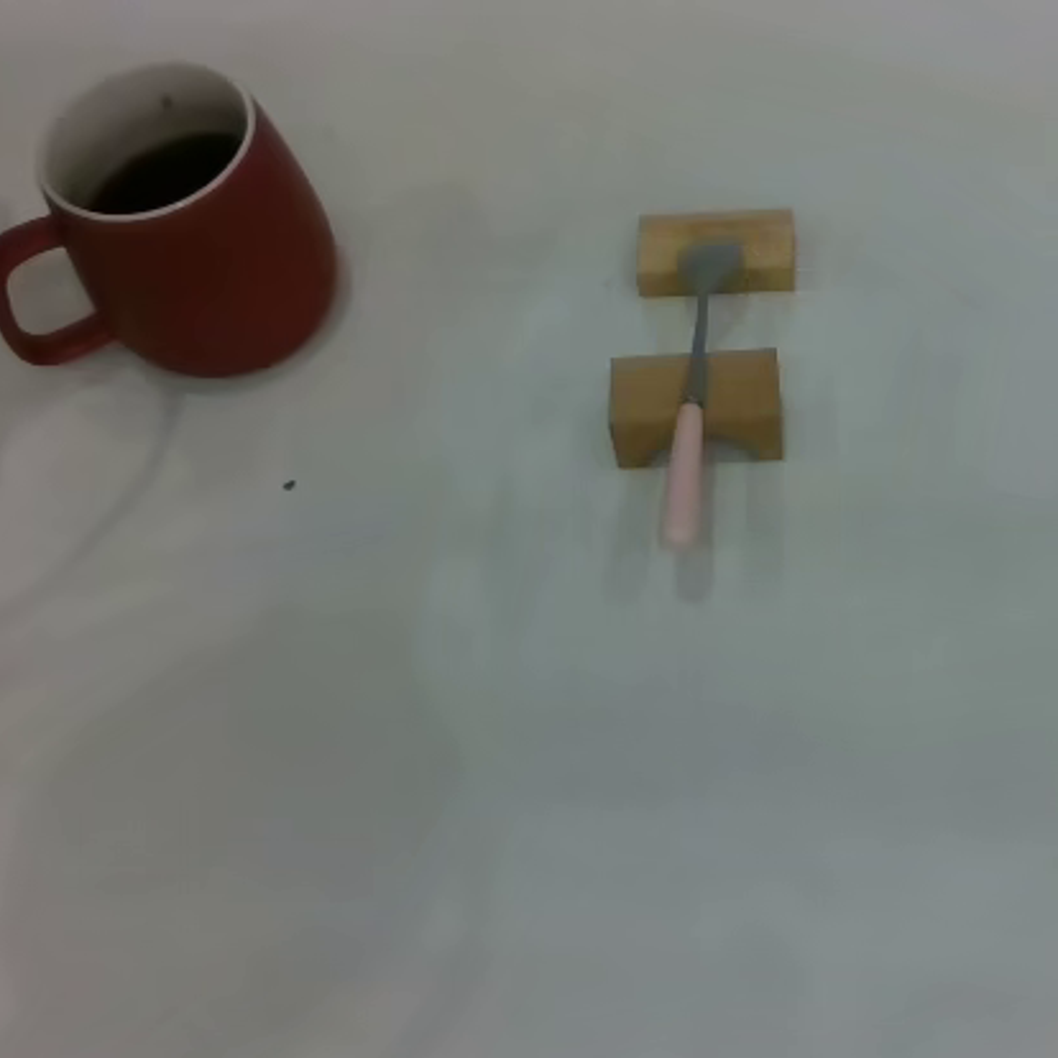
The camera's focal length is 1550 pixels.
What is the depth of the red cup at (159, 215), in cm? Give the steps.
Physical size ~ 10.7 cm
Endpoints: (159, 65), (159, 364)
Apparent size = 364 - 65 = 299 px
Depth = focal length * physical size / apparent size = 1550 * 10.7 / 299 = 55.5 cm
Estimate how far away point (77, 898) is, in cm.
50.3
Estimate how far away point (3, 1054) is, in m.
0.479
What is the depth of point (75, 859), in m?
0.509
